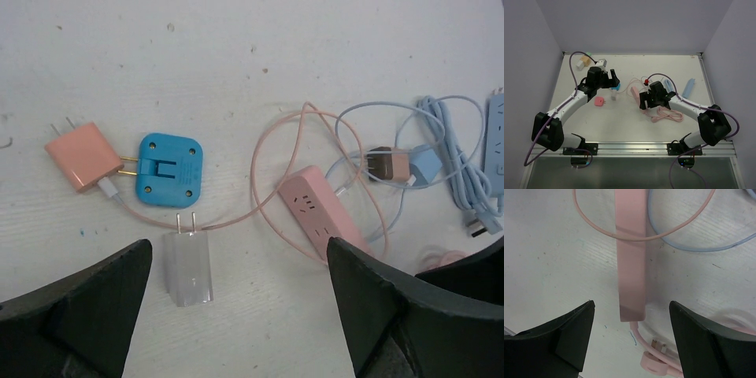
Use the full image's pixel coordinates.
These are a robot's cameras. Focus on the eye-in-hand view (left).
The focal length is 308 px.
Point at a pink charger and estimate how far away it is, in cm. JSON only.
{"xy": [79, 156], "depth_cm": 23.9}
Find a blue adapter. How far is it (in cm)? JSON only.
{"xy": [167, 167], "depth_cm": 27.4}
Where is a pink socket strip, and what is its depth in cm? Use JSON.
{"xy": [315, 213], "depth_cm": 30.9}
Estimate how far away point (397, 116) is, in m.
0.420
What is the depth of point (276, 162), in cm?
33.7
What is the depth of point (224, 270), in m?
0.298
